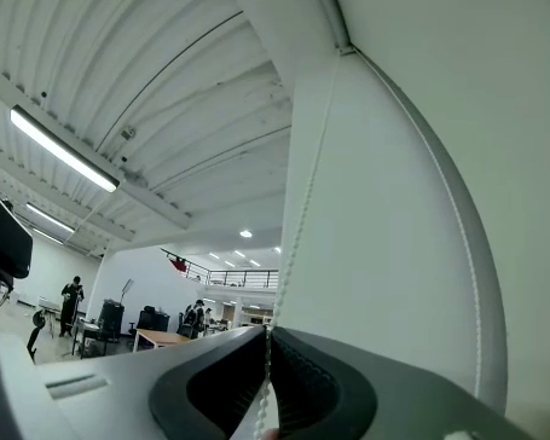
Question: What's the distance to point (278, 171) from the camera position in m?
Answer: 1.44 m

Question: farther from camera: point (119, 308) than point (171, 219)?
Answer: yes

Question: How far does the camera sit from point (137, 342) in m?
Answer: 2.41 m

Question: Depth to point (142, 209), please. Give it in m.
Answer: 2.12 m

Question: Is point (204, 224) more distant from the camera than 1.2 m?
Answer: yes

Question: I want to know how far point (248, 169) is from the camera. Give it in m.
Answer: 1.46 m

